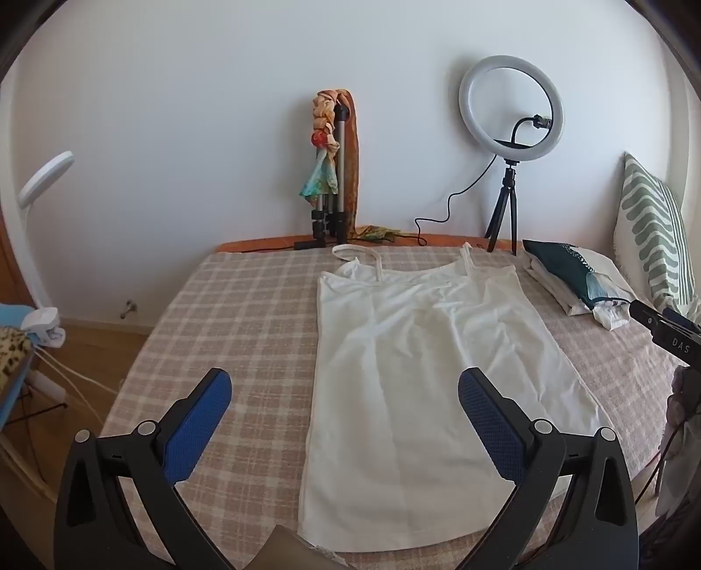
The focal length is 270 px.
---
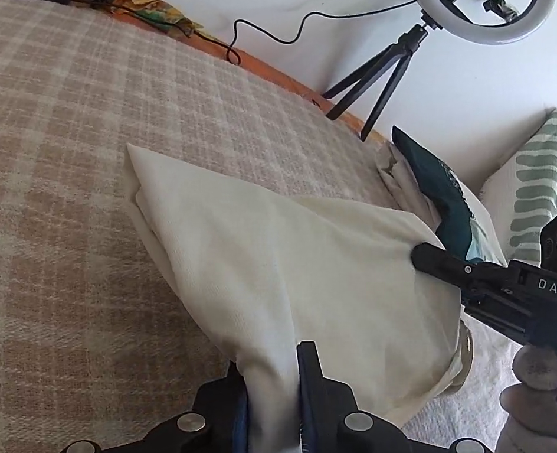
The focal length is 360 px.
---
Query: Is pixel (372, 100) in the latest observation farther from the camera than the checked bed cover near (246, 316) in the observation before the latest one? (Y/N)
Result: Y
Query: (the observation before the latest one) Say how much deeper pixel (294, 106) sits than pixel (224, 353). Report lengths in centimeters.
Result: about 13.9cm
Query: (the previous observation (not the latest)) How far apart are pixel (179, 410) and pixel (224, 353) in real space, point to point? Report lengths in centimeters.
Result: about 27.8cm
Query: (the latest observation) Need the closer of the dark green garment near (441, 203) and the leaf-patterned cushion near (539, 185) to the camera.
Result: the dark green garment
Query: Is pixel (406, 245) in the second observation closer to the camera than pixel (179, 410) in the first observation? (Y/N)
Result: N
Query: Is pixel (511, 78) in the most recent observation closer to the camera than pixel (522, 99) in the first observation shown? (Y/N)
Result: N
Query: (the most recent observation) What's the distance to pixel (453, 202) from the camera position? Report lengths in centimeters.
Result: about 40.4cm
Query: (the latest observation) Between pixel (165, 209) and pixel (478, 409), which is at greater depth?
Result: pixel (478, 409)
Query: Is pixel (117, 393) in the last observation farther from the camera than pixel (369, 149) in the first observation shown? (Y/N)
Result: N
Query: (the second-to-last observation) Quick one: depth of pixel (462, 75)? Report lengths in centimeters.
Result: about 41.0cm
